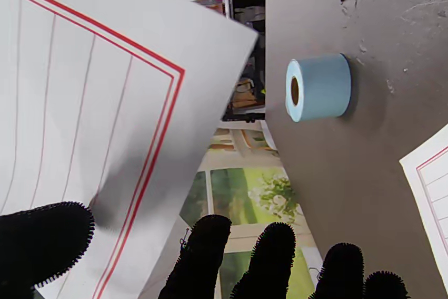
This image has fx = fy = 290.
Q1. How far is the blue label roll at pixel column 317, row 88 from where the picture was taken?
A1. 37.0 cm

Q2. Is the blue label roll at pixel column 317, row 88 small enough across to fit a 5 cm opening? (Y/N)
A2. N

